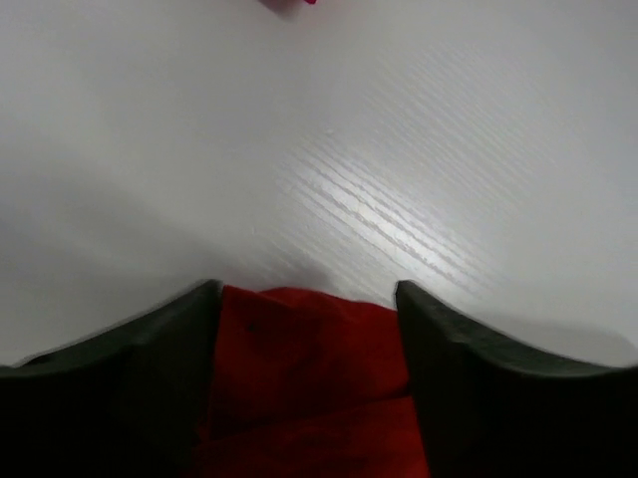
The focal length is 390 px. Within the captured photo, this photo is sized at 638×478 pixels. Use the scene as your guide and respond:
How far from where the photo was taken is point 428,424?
0.102 metres

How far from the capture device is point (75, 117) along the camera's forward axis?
153 millimetres

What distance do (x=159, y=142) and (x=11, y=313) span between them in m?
0.089

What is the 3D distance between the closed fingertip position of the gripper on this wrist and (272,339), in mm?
26

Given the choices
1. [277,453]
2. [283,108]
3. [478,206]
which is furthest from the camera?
[478,206]

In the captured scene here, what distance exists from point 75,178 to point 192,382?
0.100 m

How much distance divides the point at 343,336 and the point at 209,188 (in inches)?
3.34

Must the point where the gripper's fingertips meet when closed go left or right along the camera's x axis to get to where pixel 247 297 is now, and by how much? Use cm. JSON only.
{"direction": "left", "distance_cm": 2.3}

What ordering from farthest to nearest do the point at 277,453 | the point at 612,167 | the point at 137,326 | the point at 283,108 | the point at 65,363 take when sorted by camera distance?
the point at 612,167, the point at 283,108, the point at 277,453, the point at 137,326, the point at 65,363

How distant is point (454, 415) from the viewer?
8.2 centimetres

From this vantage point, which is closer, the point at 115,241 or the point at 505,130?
the point at 115,241

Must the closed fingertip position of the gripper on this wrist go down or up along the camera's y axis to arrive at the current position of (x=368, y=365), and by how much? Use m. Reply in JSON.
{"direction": "down", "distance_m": 0.035}

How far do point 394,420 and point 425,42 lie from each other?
0.175m

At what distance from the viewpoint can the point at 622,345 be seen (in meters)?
0.238

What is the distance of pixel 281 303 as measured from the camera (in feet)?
0.514

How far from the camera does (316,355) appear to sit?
159mm

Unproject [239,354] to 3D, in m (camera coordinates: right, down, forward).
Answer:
(-0.032, 0.042, 0.150)

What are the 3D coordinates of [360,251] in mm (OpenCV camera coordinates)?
(19, 3, 188)

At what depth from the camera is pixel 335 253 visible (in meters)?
0.185

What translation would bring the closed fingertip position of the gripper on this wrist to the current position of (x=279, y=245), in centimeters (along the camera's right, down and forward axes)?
(-1.3, -1.6, 2.9)

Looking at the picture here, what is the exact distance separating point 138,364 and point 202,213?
0.097 meters

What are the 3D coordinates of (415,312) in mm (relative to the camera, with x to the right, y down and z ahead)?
(27, 20, 114)

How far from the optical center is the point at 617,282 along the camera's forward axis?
23.2cm

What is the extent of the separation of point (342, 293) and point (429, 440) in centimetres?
9.2

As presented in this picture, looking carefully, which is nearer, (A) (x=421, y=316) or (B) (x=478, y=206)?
(A) (x=421, y=316)

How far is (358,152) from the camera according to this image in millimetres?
184

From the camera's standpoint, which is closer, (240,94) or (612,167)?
(240,94)
